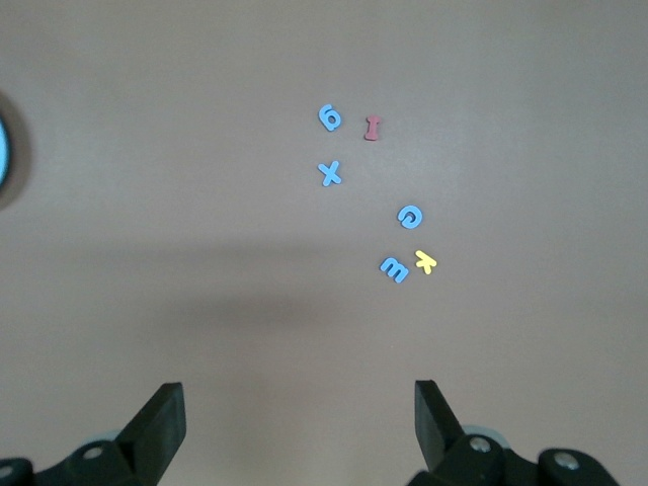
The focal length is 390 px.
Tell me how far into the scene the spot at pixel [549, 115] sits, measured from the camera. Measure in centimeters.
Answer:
roughly 53.8 centimeters
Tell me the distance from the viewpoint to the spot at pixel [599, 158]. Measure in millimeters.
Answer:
roughly 543 millimeters
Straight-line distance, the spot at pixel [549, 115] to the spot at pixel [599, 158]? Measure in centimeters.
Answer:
roughly 9.4 centimeters
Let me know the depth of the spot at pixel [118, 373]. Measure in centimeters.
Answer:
roughly 61.4 centimeters
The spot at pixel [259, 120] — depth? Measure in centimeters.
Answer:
roughly 55.5 centimeters
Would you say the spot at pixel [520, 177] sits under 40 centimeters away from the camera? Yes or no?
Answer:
no
